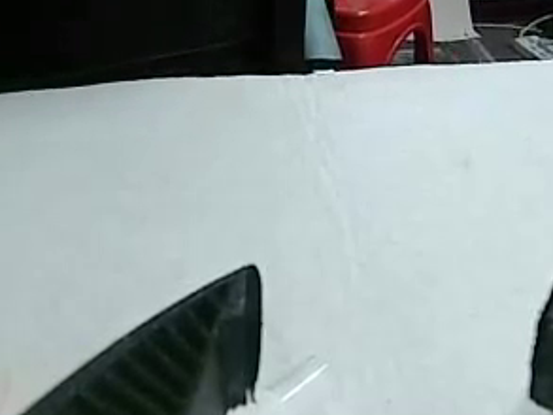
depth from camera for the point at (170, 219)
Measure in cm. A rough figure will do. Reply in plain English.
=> From the lens, the point at (170, 219) is about 42 centimetres away.
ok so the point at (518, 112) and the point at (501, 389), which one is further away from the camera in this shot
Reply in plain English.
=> Checking the point at (518, 112) against the point at (501, 389), the farther from the camera turns out to be the point at (518, 112).
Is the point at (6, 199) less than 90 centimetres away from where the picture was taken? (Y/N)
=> Y.
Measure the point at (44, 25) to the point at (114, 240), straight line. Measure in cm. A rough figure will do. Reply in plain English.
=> In the real scene, the point at (44, 25) and the point at (114, 240) are separated by 33 centimetres, point to point.
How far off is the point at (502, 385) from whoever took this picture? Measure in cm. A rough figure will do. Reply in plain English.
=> From where the picture was taken, the point at (502, 385) is about 34 centimetres away.
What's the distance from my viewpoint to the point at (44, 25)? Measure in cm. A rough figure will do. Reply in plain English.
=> The picture puts the point at (44, 25) at a depth of 68 centimetres.
